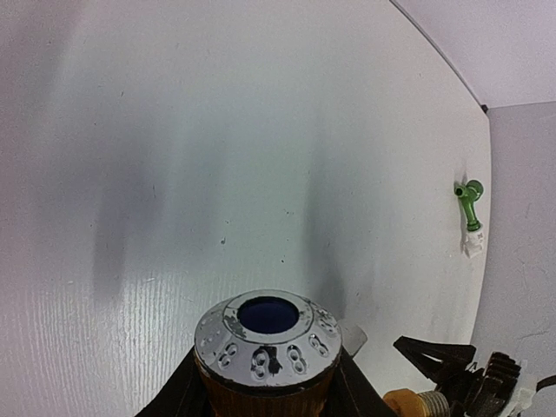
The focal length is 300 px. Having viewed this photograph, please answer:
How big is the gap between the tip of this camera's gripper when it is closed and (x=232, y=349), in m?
0.034

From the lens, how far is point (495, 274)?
0.631 metres

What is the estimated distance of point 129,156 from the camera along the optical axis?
172 mm

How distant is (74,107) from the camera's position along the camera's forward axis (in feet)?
0.490

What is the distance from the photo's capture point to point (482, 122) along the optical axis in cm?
62.1

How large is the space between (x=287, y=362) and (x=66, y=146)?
0.170 metres

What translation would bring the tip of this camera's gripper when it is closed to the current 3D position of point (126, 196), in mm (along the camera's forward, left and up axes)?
(78, 91, 56)

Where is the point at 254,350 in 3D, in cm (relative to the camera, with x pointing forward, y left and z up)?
(6.5, 0.4, -3.5)

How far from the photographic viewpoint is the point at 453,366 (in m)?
0.219

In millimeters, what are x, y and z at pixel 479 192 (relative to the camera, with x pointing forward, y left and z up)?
(475, -404, 21)

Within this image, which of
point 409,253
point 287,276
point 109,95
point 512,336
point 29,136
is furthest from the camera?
point 512,336

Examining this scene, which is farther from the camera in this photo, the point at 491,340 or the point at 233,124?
the point at 491,340

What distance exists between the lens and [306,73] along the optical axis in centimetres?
25.6

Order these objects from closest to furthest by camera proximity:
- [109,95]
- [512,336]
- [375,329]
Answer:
[109,95] → [375,329] → [512,336]

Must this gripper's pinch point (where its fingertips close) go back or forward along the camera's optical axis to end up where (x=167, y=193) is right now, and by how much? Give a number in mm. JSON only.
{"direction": "forward", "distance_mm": 94}

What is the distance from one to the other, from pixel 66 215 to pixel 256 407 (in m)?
0.155

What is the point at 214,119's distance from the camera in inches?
8.09

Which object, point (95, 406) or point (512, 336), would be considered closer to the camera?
point (95, 406)

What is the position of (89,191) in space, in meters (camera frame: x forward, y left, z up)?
(0.158, 0.111, 0.007)

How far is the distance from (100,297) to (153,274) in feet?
0.130

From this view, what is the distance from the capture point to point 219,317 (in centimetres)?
7.5

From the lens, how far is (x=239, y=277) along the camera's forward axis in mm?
219

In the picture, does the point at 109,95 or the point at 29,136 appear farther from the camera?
the point at 109,95

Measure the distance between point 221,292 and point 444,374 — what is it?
24.1 centimetres

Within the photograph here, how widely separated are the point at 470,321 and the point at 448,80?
0.580 metres

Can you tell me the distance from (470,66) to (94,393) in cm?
83.4

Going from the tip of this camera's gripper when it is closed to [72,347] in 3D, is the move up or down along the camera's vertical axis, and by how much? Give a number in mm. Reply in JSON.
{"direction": "down", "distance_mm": 42}
